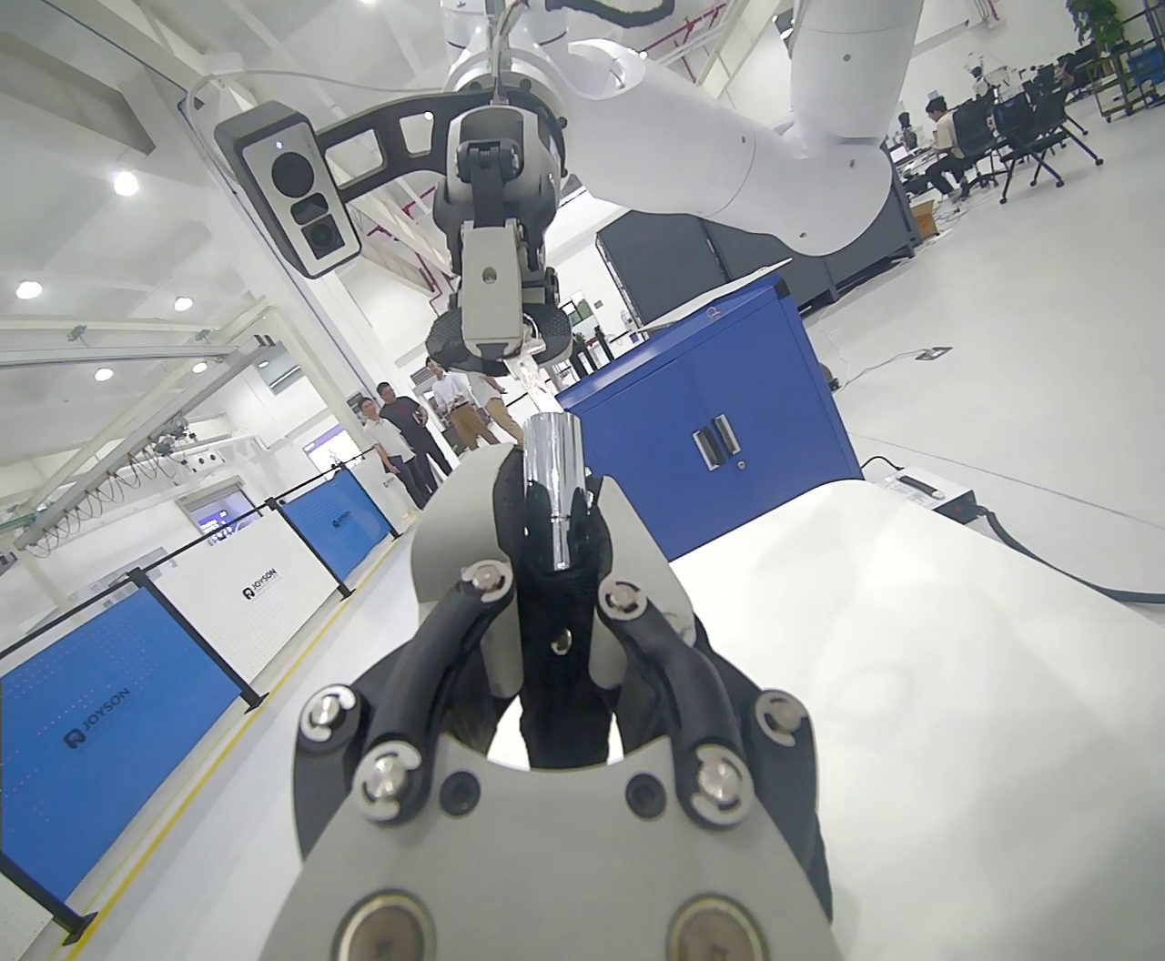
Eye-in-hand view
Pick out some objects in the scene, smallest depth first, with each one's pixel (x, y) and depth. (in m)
- blue metal cabinet: [726, 415], 1.094 m
- white barrier panel: [247, 592], 3.318 m
- dark gray cabinet: [658, 263], 3.666 m
- black office chair: [976, 139], 3.977 m
- cardboard box: [923, 212], 4.127 m
- blue barrier panel: [338, 517], 4.711 m
- white barrier panel: [388, 492], 5.617 m

